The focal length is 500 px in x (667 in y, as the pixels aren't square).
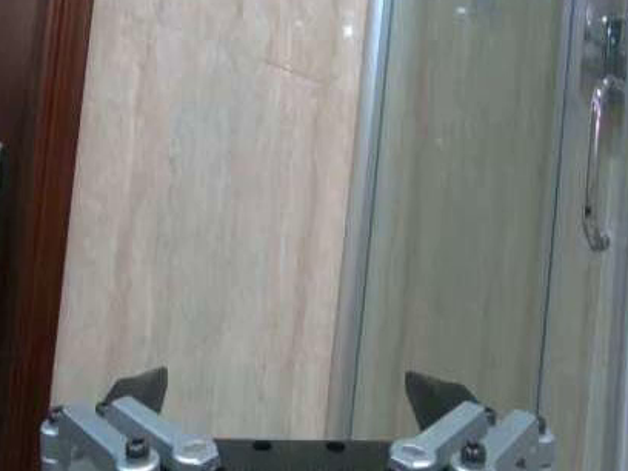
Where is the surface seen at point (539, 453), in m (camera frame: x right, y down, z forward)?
(0.066, 0.048, 0.157)

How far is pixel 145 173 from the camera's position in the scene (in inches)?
28.77

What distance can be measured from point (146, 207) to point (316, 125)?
31.9 centimetres

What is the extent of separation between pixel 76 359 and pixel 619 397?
0.683 metres

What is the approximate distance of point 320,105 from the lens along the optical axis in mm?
893

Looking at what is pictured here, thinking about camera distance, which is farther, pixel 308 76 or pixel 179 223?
pixel 308 76

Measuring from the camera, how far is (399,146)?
0.895 m

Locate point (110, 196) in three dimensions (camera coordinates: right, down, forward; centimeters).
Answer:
(-29.9, -4.3, 70.5)

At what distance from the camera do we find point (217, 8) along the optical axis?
2.574ft

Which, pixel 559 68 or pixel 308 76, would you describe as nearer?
pixel 559 68

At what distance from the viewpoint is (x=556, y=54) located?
0.664 metres

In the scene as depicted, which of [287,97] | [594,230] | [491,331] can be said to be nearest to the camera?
[594,230]

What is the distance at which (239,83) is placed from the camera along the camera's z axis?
80.8 cm

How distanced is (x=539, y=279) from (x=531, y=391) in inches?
4.06

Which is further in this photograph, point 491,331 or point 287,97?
point 287,97

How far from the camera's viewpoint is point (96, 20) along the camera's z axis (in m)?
0.687

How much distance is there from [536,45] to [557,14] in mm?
37

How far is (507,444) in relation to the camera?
0.142 meters

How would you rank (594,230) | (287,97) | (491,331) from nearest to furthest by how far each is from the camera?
1. (594,230)
2. (491,331)
3. (287,97)

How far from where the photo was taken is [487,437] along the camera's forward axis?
0.148m

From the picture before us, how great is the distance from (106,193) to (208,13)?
0.267 m

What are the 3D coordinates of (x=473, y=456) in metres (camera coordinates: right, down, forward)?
(0.040, 0.043, 0.135)

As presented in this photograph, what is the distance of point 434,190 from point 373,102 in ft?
0.603
